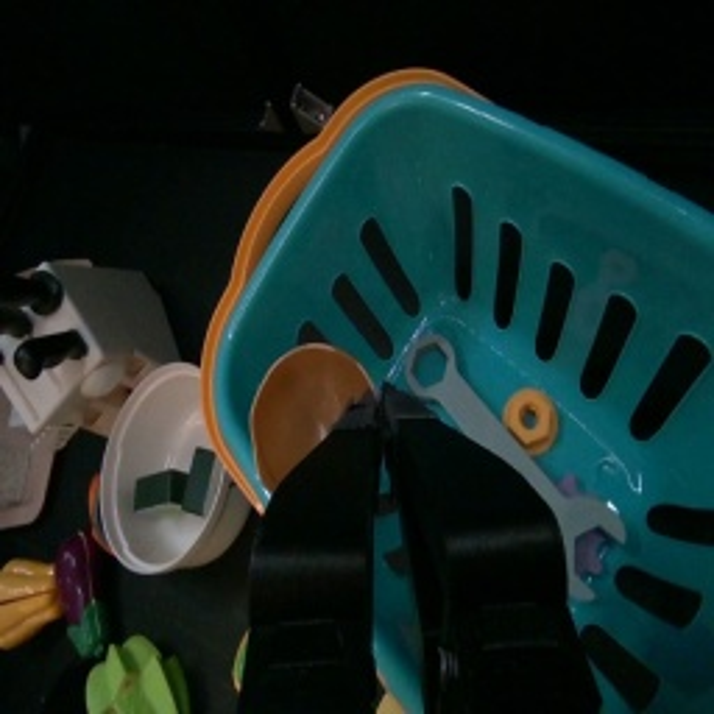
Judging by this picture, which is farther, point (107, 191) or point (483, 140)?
point (107, 191)

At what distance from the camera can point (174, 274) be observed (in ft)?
1.440

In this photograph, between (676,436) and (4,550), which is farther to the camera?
(4,550)

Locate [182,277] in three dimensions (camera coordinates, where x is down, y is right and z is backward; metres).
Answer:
(-0.058, -0.175, -0.434)

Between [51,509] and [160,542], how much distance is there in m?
0.166

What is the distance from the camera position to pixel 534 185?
0.215m

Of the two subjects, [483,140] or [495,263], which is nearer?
[483,140]

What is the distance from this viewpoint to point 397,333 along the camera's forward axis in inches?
13.10

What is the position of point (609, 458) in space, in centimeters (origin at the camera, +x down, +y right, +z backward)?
(5.0, 16.0, -27.8)

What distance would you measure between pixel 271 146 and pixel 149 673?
1.149ft

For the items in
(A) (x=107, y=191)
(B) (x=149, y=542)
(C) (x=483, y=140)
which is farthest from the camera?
(A) (x=107, y=191)

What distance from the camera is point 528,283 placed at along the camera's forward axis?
268 millimetres

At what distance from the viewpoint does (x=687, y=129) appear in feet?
0.971

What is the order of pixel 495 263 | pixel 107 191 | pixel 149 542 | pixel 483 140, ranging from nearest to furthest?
pixel 483 140
pixel 495 263
pixel 149 542
pixel 107 191

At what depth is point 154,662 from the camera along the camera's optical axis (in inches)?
11.98

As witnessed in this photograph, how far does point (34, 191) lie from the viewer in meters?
0.588

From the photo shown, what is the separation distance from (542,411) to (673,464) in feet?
0.241

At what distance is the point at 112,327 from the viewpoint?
0.346 meters

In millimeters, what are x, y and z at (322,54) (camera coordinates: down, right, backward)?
(-186, -31, -360)

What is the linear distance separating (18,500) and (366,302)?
391 mm

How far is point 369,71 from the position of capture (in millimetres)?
358

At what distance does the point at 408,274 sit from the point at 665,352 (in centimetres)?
15.9

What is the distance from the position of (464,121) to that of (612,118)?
0.172m
